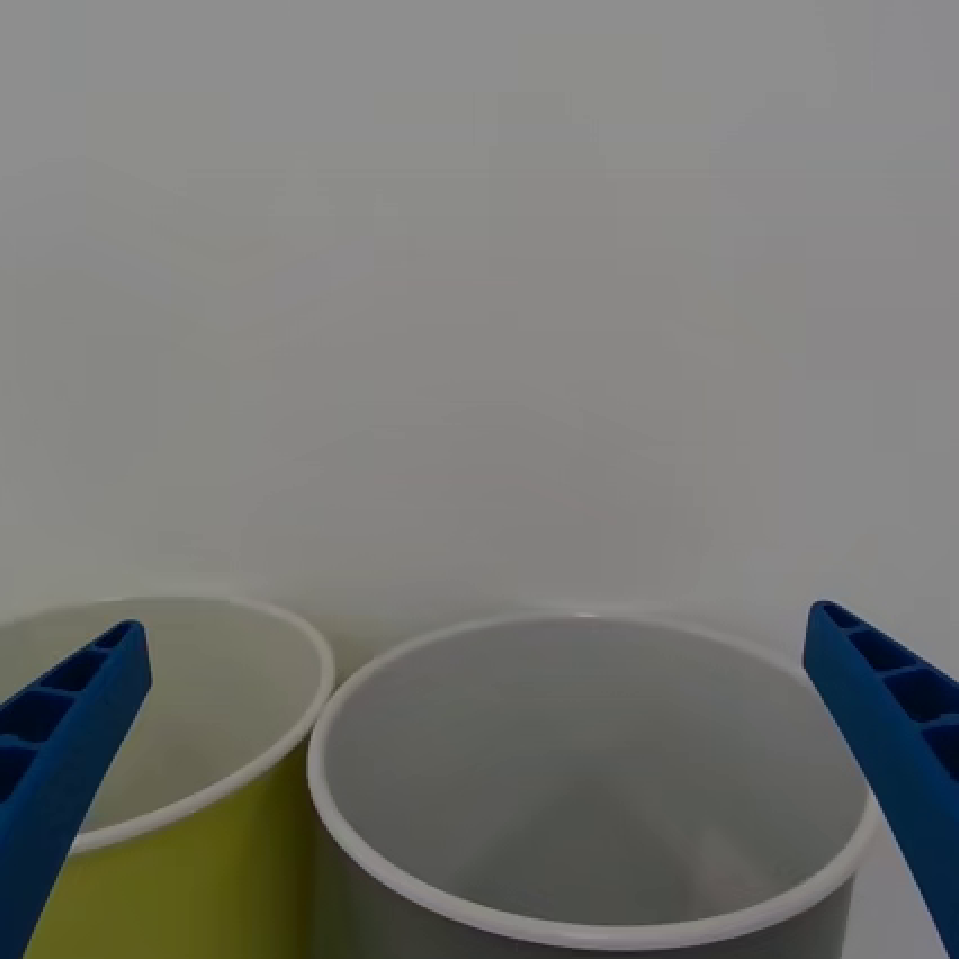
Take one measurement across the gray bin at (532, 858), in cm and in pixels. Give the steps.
Real size: about 15.5 cm
Edges: (347, 858), (858, 858)
Size in pixels = 858 - 347 = 511 px
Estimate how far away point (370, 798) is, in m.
0.366
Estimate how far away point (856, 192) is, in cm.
38.1
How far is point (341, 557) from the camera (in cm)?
45.0
